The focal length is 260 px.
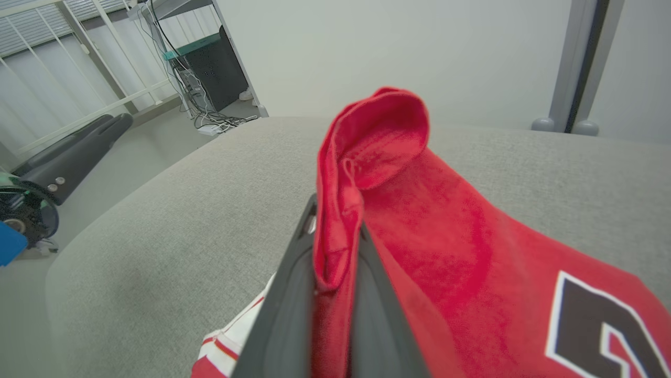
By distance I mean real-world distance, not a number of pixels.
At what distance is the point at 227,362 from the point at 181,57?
1820 millimetres

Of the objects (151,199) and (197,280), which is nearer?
(197,280)

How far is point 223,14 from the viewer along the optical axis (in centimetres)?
91.3

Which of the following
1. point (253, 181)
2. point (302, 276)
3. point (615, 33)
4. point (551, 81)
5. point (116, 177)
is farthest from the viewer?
point (116, 177)

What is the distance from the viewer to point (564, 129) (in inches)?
20.37

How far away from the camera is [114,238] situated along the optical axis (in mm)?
329

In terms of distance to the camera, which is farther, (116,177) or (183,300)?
(116,177)

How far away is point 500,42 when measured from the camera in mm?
494

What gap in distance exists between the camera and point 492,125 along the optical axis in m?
0.594

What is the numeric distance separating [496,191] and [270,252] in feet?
0.706

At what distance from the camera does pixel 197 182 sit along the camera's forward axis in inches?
15.46

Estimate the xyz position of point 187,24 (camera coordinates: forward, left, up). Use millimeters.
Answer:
(2043, 1189, 1294)

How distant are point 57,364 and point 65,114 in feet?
7.740

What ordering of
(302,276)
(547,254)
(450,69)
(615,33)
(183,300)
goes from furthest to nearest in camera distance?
(450,69)
(615,33)
(183,300)
(547,254)
(302,276)

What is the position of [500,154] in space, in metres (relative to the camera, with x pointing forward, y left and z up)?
(0.280, -0.184, 0.033)

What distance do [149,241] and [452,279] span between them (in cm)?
32.7

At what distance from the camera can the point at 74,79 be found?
175.9cm

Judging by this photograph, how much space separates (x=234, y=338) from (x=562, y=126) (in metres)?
0.681

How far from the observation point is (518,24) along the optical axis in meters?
0.462

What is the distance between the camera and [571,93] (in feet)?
1.570

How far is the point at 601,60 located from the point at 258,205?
2.016 feet

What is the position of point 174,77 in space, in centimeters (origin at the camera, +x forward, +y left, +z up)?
(161.0, 101.1, 67.7)

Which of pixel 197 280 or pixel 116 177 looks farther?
pixel 116 177
